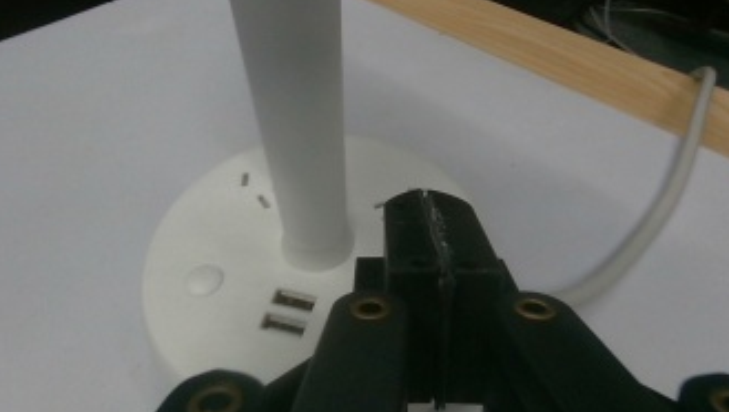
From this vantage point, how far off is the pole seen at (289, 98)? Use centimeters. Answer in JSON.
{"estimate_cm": 10.9}
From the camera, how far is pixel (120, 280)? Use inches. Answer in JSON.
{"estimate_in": 7.5}
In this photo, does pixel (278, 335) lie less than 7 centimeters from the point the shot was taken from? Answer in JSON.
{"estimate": false}
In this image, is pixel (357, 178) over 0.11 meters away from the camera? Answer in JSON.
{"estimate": true}
